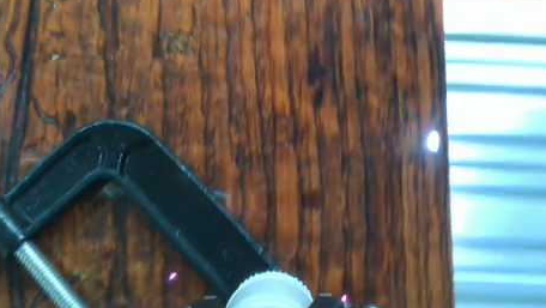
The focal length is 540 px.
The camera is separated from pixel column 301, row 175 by 41.4 cm.
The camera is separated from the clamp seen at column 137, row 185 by 39.7 cm.
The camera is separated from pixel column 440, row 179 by 41.7 cm.
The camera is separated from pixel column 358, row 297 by 40.7 cm.
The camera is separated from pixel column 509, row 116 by 42.4 cm.
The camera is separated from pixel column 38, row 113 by 41.2 cm.
